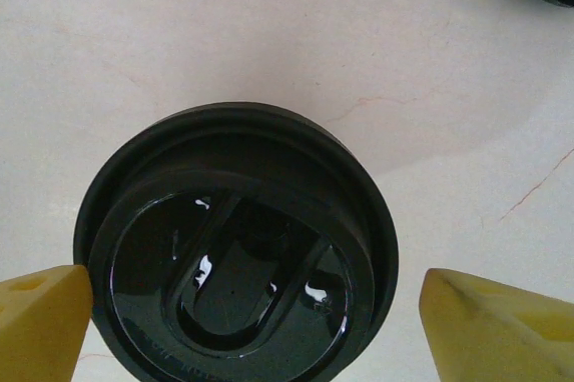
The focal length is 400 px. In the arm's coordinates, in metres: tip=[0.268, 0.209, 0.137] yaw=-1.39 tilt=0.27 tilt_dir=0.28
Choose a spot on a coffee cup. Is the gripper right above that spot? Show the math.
Coffee cup: at (234, 247)
Spot straight below the gripper: (257, 286)
Error right in the picture ~ -0.005 m
Error up in the picture ~ 0.013 m
Picture right, in the arm's axes = (cos(yaw), sin(yaw)) = (cos(-1.39), sin(-1.39)) = (0.180, -0.984)
Picture up, in the arm's axes = (-sin(yaw), cos(yaw)) = (0.984, 0.180)
Move = error right * picture right + error up * picture up = -0.005 * (0.180, -0.984) + 0.013 * (0.984, 0.180) = (0.012, 0.007) m
Target = tip + move = (0.268, 0.209) + (0.012, 0.007) = (0.280, 0.216) m
Distance to move = sqrt(0.012**2 + 0.007**2) = 0.014 m
Lined up (within 0.02 m)? 0.014 < 0.02, so yes
